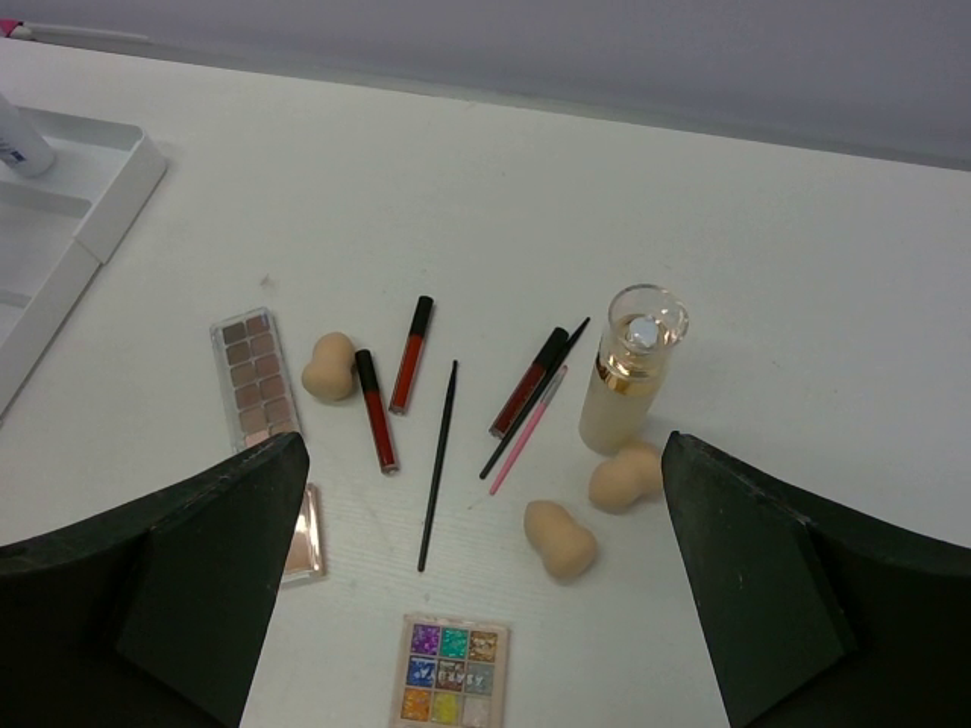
From the camera's view, which of the two is not the rightmost: the colourful palette located at (x=448, y=671) or the long nude palette located at (x=255, y=379)? -> the long nude palette
If every pixel's x is replaced by the image width minus x, which side of the long nude palette located at (x=255, y=379) does the colourful palette located at (x=448, y=671) land on, left or right? -> left
After giving the photo a quarter turn to the right, is the gripper below or above the amber bottle located at (x=634, y=372)? -> above
In a depth image where larger numbers mean farther from the camera, which would have the larger value, the amber bottle located at (x=634, y=372) or the long nude palette located at (x=255, y=379)? -> the long nude palette
After swapping the positions of the black brush located at (x=439, y=463) and the amber bottle located at (x=634, y=372) in an editor, which side of the amber bottle located at (x=634, y=372) is the black brush located at (x=439, y=463) on, right or left? -> right
